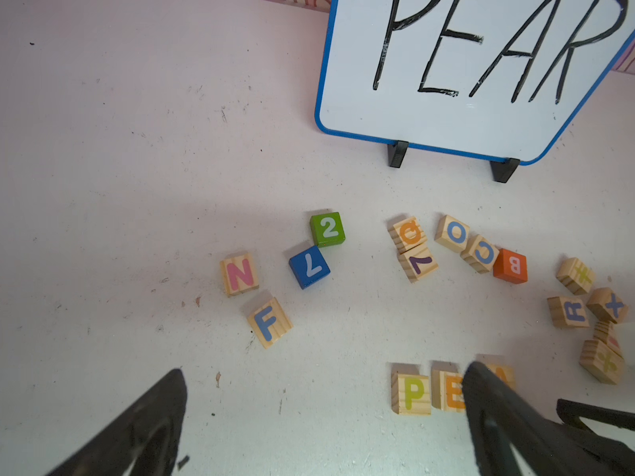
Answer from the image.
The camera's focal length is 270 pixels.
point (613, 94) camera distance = 48.2 cm
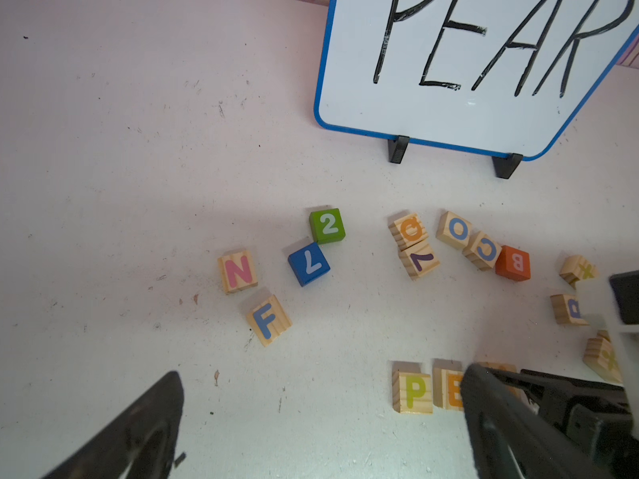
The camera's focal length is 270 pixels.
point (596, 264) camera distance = 34.1 cm
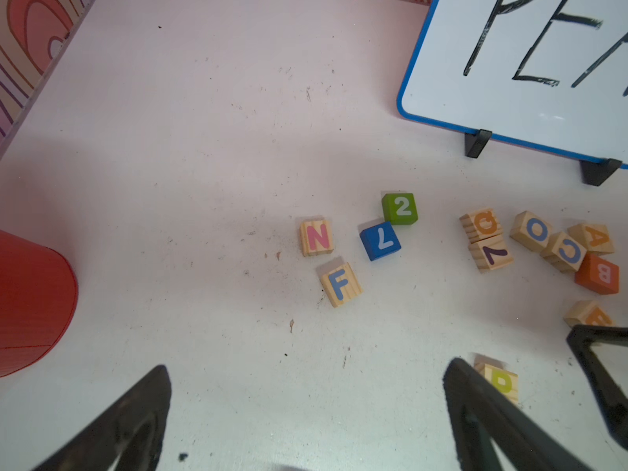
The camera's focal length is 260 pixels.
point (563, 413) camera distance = 25.5 cm
